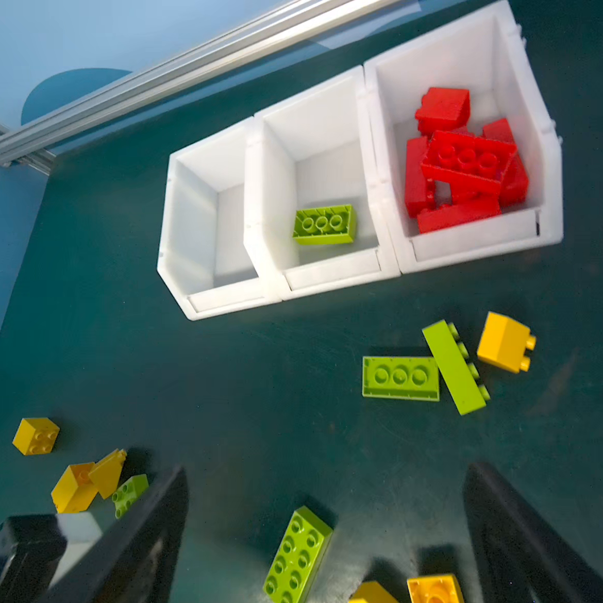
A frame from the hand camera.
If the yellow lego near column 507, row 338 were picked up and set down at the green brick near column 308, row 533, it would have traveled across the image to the left.
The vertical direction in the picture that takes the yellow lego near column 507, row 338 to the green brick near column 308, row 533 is down.
